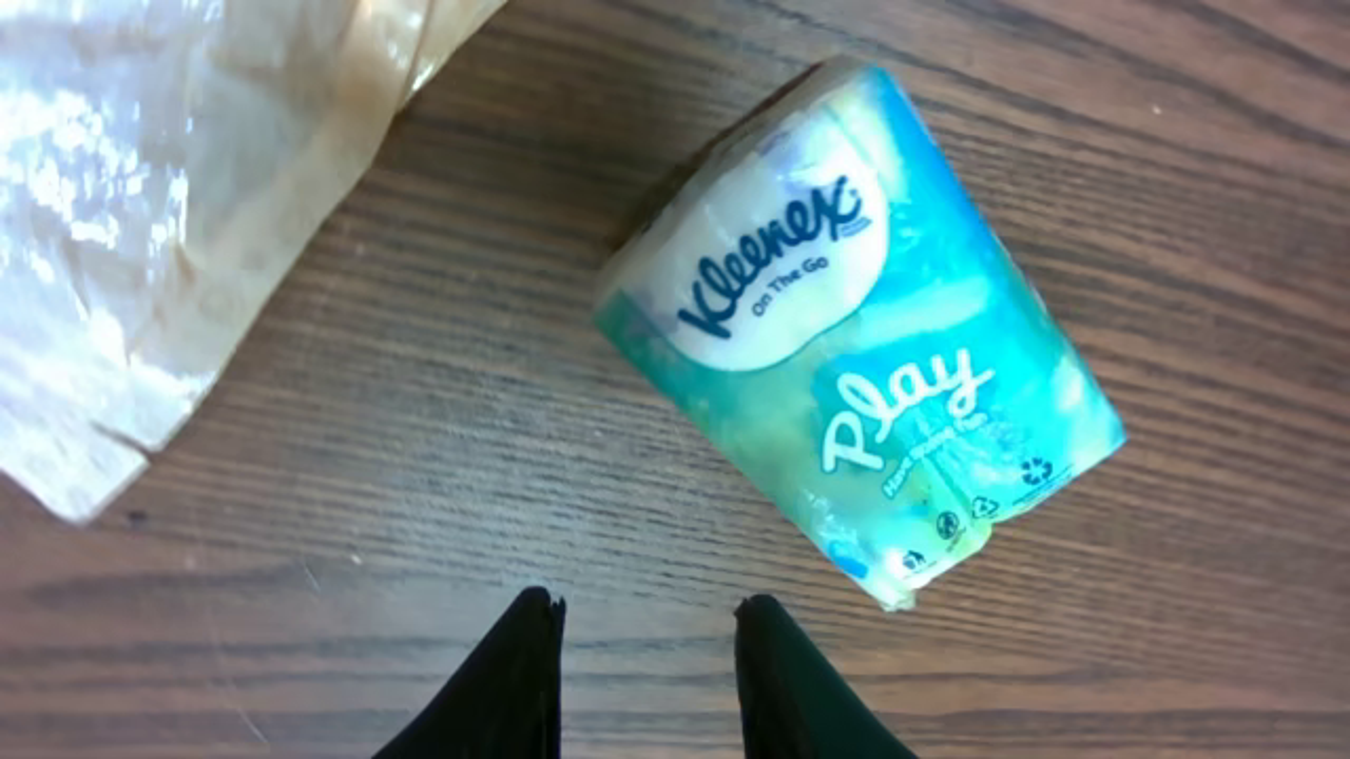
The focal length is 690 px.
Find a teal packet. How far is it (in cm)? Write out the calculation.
Location: (817, 304)
Edge pixels: (717, 448), (995, 238)
Apparent size = √((995 - 717)² + (448 - 238)²) = 348 px
Physical size ≈ 4.7 cm
Depth = focal length · physical size / apparent size = 690 · 4.7 / 348 = 9.3 cm
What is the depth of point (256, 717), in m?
0.152
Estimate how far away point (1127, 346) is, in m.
0.129
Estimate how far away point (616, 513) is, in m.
0.137
